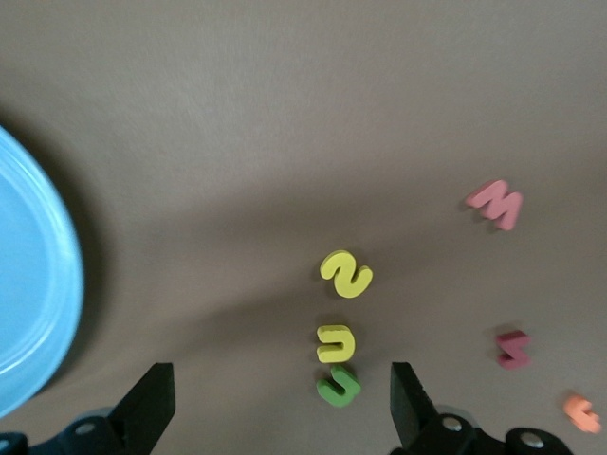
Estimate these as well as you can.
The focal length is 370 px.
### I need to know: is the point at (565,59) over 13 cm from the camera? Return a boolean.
True

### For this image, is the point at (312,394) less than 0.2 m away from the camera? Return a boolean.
False

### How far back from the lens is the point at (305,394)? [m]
0.25 m

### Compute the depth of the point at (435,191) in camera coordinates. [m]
0.24 m

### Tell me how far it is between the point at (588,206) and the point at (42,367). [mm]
359 mm

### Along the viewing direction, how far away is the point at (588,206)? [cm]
25 cm

